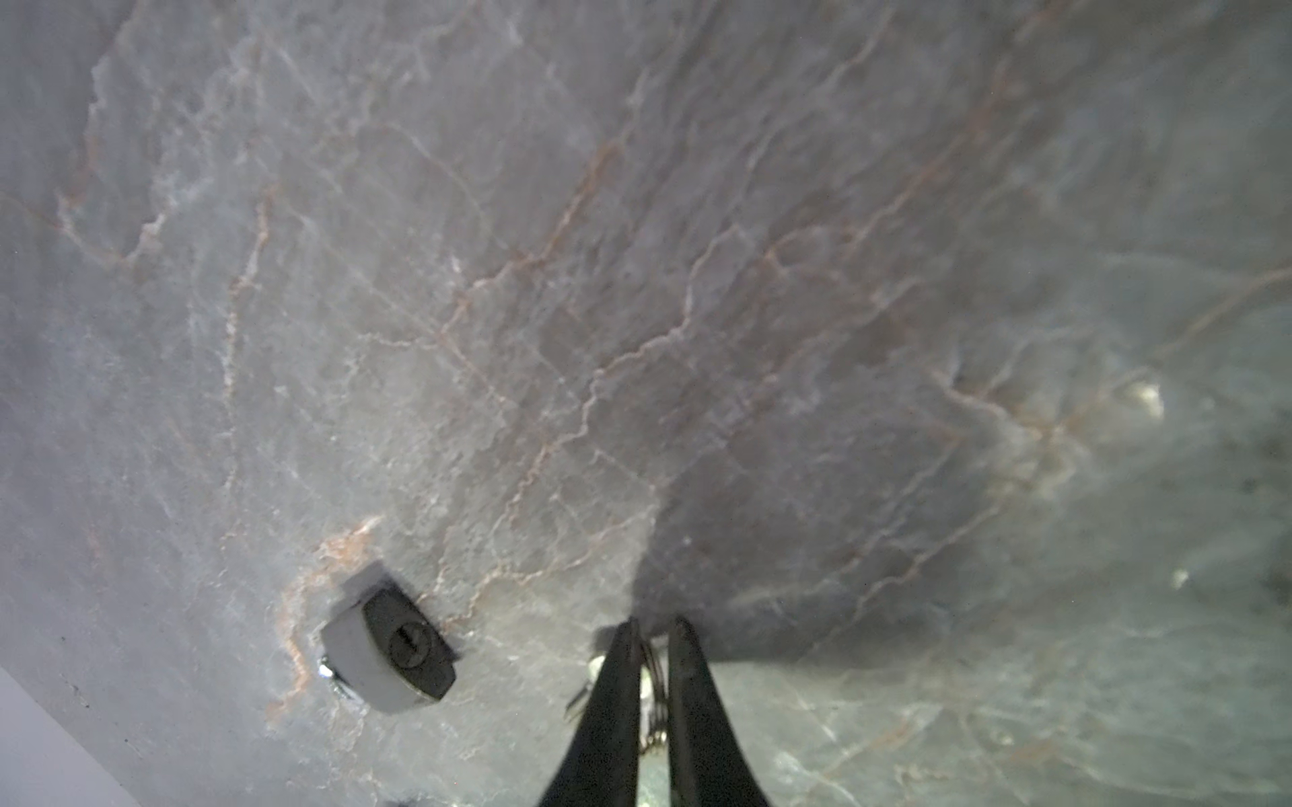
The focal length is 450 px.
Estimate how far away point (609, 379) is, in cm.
7.8
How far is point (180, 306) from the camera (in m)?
0.11
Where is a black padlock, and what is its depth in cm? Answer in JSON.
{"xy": [387, 662], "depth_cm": 11.6}
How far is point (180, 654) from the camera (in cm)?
21.1
